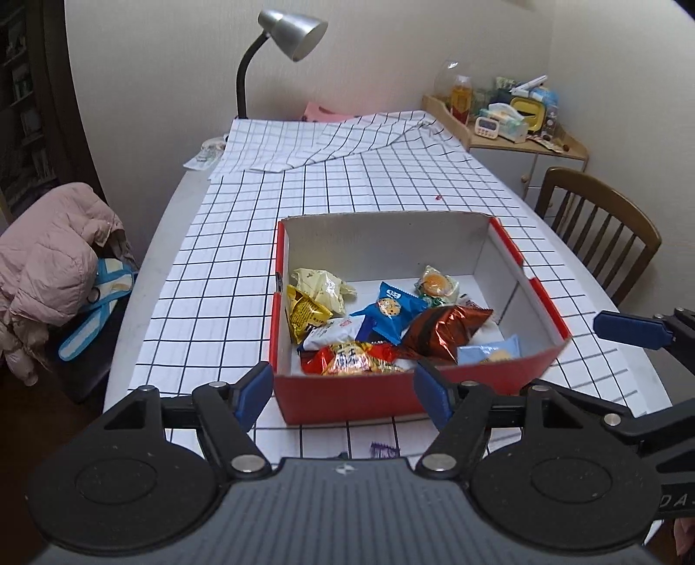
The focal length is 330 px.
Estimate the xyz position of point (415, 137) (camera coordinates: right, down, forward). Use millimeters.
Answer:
(204, -432, 849)

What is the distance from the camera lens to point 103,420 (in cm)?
6.7

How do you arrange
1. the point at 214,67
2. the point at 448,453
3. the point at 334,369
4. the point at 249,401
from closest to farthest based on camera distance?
the point at 448,453, the point at 249,401, the point at 334,369, the point at 214,67

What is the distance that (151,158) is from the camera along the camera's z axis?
3.158 feet

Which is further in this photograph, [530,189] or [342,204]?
[530,189]

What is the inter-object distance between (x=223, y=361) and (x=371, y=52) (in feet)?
3.433

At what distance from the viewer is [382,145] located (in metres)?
0.833

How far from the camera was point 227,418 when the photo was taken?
0.078m

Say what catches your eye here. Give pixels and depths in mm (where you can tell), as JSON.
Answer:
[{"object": "grey desk lamp", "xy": [286, 32], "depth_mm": 599}, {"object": "small purple wrapper", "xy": [382, 450], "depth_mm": 280}, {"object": "pink jacket", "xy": [47, 257]}, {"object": "red-orange packet", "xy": [352, 358], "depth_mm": 284}, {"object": "cluttered cabinet", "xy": [513, 126], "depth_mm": 857}, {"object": "yellow packet", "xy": [303, 314], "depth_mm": 358}]

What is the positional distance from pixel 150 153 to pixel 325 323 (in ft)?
3.396

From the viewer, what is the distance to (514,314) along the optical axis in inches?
14.02

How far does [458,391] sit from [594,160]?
4.364 ft

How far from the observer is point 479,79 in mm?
983

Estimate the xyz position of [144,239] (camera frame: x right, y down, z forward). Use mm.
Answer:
(-841, -208, 1178)

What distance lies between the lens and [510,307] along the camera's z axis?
36.5 centimetres

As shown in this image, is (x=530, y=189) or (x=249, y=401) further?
(x=530, y=189)

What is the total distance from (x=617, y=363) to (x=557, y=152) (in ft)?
2.878

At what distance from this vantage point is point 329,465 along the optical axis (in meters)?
0.058
